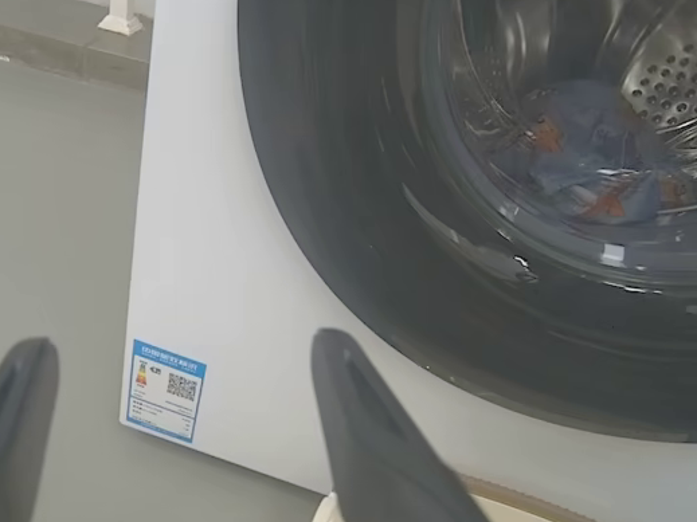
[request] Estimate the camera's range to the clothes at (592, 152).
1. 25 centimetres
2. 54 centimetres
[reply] 2.
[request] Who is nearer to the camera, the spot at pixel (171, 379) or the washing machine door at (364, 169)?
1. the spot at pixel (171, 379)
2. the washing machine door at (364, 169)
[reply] 2.
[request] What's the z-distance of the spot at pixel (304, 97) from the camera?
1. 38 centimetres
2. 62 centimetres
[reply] 1.
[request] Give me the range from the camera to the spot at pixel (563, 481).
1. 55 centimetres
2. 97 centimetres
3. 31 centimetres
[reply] 1.
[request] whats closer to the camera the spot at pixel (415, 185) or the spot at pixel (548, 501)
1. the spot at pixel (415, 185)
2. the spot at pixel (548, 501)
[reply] 1.
